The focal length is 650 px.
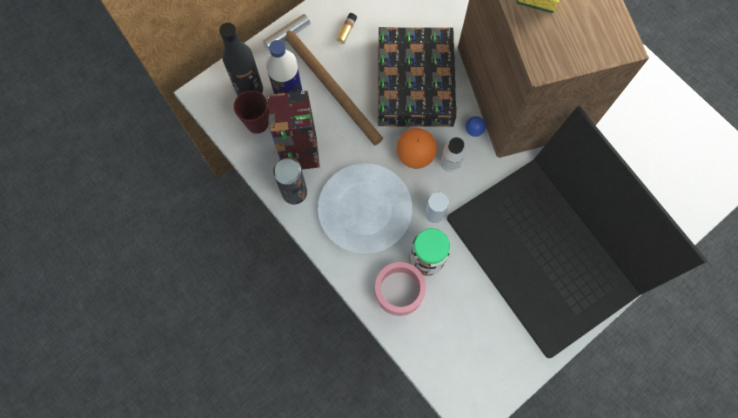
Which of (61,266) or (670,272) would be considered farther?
(61,266)

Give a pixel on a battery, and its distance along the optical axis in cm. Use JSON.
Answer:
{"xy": [346, 28], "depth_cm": 143.8}

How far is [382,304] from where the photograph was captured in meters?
1.23

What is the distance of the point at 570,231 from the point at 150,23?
97.4cm

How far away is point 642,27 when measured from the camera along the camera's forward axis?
7.770 feet

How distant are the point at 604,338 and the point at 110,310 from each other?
1.56 m

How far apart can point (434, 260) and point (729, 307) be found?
4.477 feet

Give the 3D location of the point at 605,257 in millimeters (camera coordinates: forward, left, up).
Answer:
(1295, -468, -96)

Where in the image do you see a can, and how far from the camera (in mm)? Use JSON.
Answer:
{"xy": [290, 180], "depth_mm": 1213}

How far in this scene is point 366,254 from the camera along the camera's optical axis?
4.295 feet

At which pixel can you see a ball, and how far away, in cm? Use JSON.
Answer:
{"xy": [475, 126], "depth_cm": 134.7}

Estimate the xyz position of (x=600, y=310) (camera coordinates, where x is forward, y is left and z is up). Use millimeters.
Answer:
(1264, -448, -196)

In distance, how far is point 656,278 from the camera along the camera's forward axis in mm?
1206

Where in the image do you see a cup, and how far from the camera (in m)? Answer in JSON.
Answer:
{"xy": [252, 109], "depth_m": 1.379}

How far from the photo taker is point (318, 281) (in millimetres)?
2094

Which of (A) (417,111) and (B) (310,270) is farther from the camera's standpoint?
(B) (310,270)

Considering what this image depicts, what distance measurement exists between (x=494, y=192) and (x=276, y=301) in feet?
3.21

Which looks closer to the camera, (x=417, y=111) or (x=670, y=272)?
(x=670, y=272)

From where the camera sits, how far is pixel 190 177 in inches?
86.58

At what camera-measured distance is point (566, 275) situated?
1283 millimetres

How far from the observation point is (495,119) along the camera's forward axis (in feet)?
4.30
